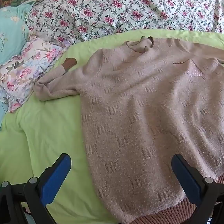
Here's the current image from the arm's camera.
Which has the larger distance to the camera, the surface at (85, 188) or the small floral cloth located at (26, 70)? Depth comparison of the surface at (85, 188) and the small floral cloth located at (26, 70): the farther is the small floral cloth located at (26, 70).
What's the camera's distance to the brown cuff located at (70, 63)? The camera's distance to the brown cuff located at (70, 63) comes out to 0.475 metres.
What is the direct line distance between the small floral cloth located at (26, 70) and the brown cuff located at (70, 63)? The 3D distance between the small floral cloth located at (26, 70) and the brown cuff located at (70, 63) comes to 0.244 metres.
